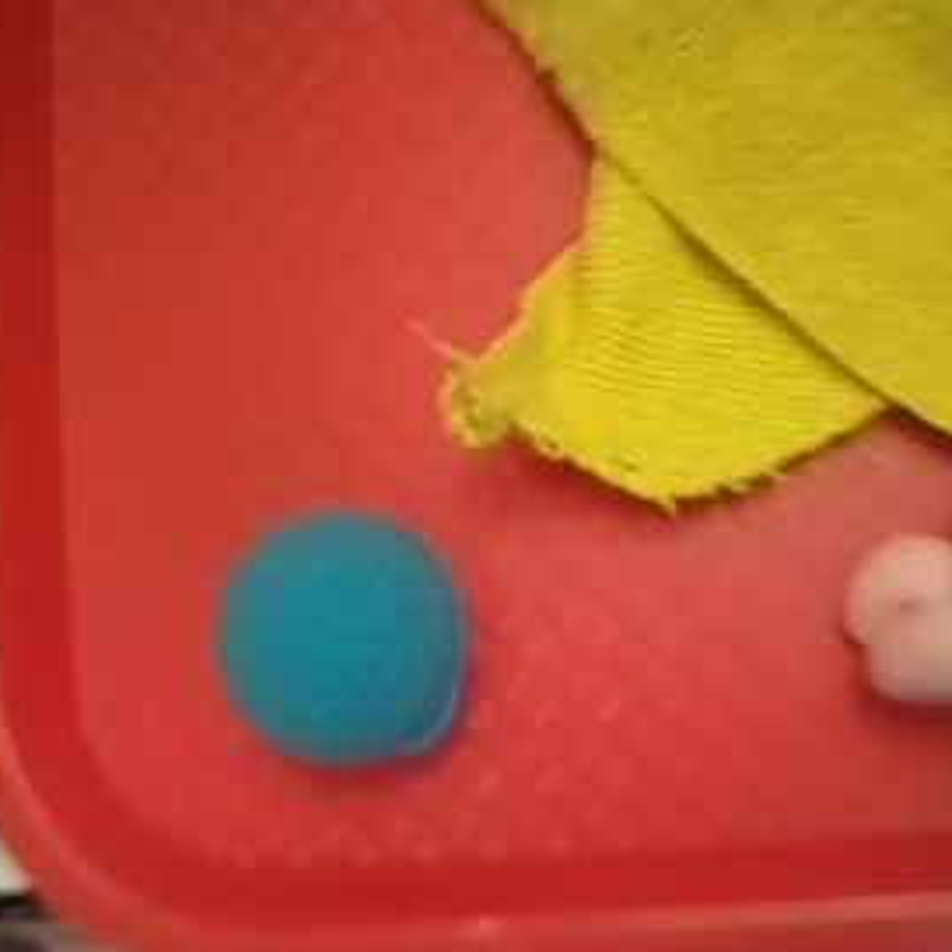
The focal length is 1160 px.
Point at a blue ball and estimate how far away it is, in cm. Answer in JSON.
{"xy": [344, 614], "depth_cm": 17.2}
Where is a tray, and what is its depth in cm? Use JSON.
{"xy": [250, 169], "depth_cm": 20.5}
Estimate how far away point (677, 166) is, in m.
0.18
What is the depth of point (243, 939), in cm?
18.6
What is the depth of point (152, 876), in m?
0.19
